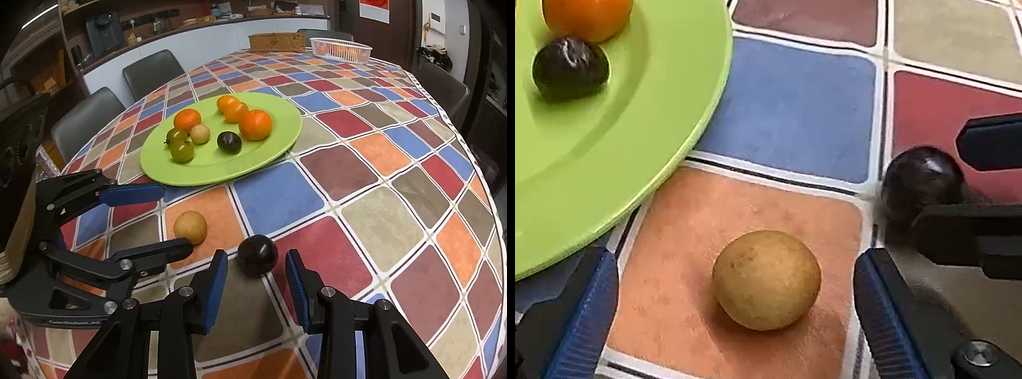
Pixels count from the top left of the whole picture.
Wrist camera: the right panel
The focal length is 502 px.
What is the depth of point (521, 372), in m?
0.073
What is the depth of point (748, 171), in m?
0.169
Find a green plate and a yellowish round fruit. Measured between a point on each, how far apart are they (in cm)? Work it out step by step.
Green plate: pixel (596, 228), depth ≈ 13.2 cm
Yellowish round fruit: pixel (767, 281), depth ≈ 12.0 cm
Difference across the image ≈ 4.7 cm
Depth difference = 13.2 - 12.0 = 1.2 cm
Total distance = √(difference across the image² + depth difference²) = √(4.7² + 1.2²) = 4.9 cm
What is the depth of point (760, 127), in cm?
18.3
